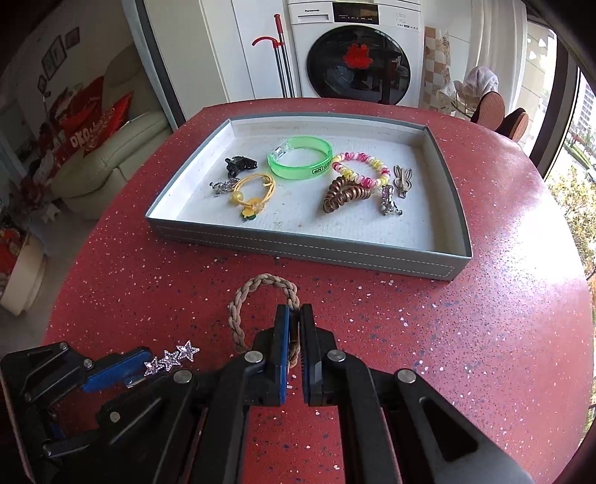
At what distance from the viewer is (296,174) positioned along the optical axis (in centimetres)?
22.8

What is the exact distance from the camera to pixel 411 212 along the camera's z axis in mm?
193

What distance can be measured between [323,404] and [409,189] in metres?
0.22

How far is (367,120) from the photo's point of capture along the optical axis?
25.2cm

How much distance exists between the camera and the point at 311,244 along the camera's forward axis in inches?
6.26

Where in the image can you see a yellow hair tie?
(253, 190)

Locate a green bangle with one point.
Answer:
[300,156]

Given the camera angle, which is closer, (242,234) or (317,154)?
(242,234)

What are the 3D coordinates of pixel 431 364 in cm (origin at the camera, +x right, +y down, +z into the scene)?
(9.9, 7.7, 12.5)

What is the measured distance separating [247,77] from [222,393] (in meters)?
1.28

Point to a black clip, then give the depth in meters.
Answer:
(240, 164), 0.247 meters

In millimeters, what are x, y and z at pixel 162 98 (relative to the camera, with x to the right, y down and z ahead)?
(-621, -749, 780)

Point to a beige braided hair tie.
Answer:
(261,280)

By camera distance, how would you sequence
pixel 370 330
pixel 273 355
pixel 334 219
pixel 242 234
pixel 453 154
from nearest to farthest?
pixel 273 355, pixel 370 330, pixel 242 234, pixel 334 219, pixel 453 154

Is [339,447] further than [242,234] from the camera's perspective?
No

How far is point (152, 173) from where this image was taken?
318 millimetres

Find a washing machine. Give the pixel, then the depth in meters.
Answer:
[358, 67], 0.758 meters

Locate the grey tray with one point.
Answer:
(298,246)

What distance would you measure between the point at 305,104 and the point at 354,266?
1.168ft

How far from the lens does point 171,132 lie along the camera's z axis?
0.98 meters

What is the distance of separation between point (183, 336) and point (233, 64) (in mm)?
1108

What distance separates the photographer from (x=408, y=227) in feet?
0.61

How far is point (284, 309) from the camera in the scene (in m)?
0.12
